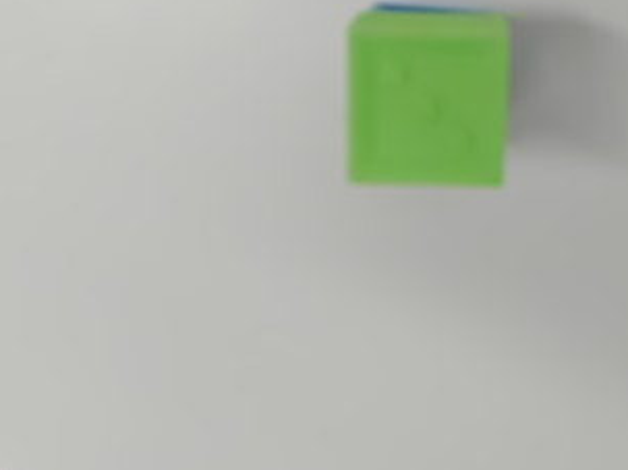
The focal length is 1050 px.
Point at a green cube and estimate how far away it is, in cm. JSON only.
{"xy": [430, 73], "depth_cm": 35.2}
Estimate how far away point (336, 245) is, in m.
0.475
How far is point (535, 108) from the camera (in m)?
0.458
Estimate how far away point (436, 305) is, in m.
0.483
